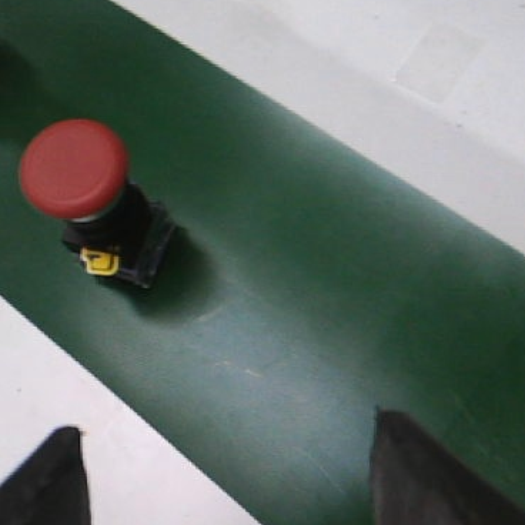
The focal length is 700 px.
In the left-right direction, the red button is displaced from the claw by 2 inches to the left.
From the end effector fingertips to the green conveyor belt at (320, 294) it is 7 inches.
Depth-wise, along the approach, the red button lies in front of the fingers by 5 inches.
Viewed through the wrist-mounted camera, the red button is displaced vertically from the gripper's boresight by 1 inch up.
